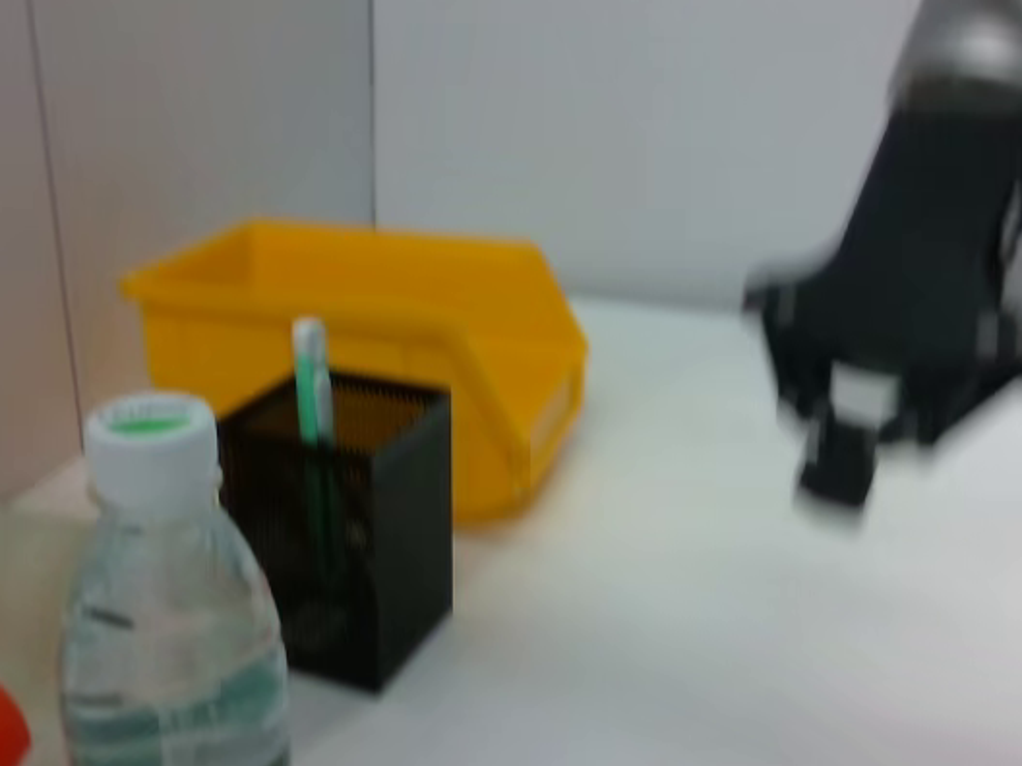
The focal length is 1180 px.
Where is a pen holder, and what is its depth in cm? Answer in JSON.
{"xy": [349, 519], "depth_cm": 44.1}
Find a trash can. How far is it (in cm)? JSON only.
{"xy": [426, 316], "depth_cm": 54.5}
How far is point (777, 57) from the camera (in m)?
0.863
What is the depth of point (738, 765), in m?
0.426
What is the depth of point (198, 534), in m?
0.292
